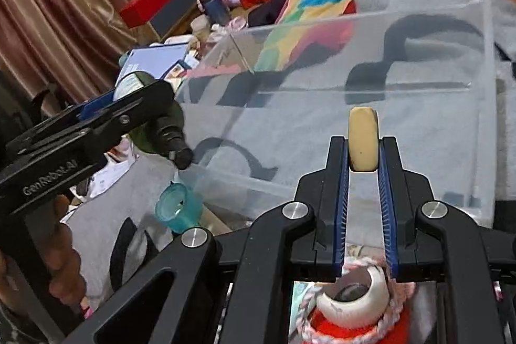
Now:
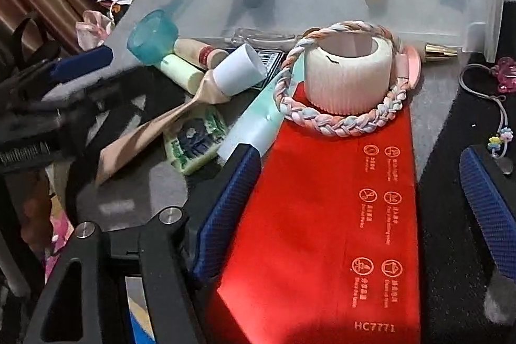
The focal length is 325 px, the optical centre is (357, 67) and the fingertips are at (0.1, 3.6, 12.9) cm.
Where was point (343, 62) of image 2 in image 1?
[344, 308]
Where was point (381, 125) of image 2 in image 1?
[382, 337]
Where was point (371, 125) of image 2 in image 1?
[374, 339]
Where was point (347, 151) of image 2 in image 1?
out of view
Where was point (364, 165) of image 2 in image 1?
out of view
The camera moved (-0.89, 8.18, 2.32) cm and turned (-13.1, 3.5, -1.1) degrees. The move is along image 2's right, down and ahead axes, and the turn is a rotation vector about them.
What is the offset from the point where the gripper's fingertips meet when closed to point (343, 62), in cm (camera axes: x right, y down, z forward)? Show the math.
In image 1: (344, 308)
Lens distortion: too large to triangulate
Depth by eye ≈ 12.8 cm
Right of the camera = (x − centre x) × depth / focal length = (343 − 357) × 12.8 / 325 = -0.6 cm
Down from the camera = (y − centre y) × depth / focal length = (62 − 67) × 12.8 / 325 = -0.2 cm
From the fingertips = (right, down, depth) − fingertips = (-0.6, -0.2, 12.8) − (0.1, 3.6, 12.9) = (-0.7, -3.8, -0.1) cm
Would closing now pinch that exact spot? no
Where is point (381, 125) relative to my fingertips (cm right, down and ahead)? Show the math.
In image 1: (382, 337)
Lens distortion: too large to triangulate
Depth by eye ≈ 13.0 cm
Right of the camera = (x − centre x) × depth / focal length = (381 − 357) × 13.0 / 325 = 1.0 cm
Down from the camera = (y − centre y) × depth / focal length = (125 − 67) × 13.0 / 325 = 2.3 cm
From the fingertips = (right, down, depth) − fingertips = (1.0, 2.3, 13.0) − (0.1, 3.6, 12.9) = (0.9, -1.3, 0.1) cm
Would closing now pinch that exact spot? maybe
